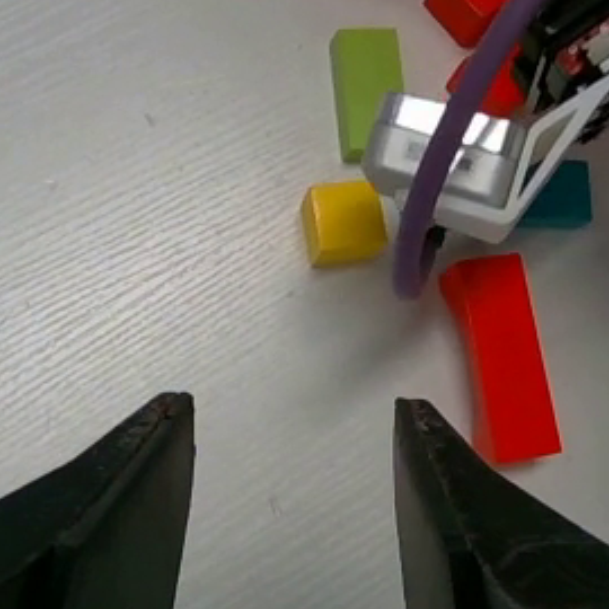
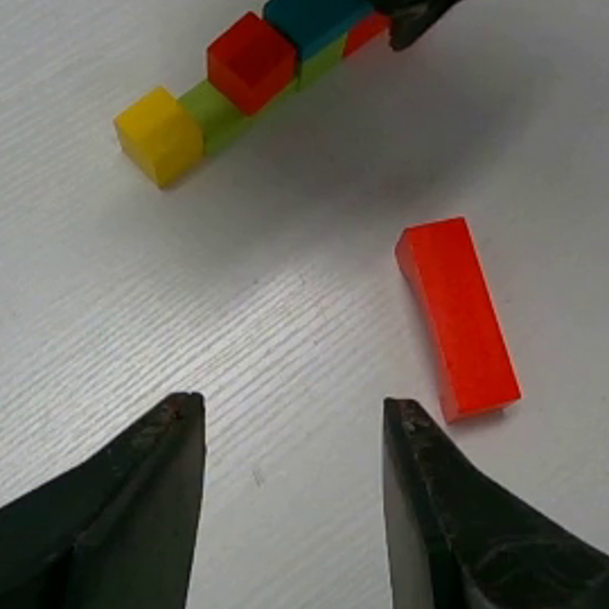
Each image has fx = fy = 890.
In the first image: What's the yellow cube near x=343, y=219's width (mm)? 29 mm.
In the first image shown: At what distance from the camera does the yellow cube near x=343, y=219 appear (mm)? 318 mm.
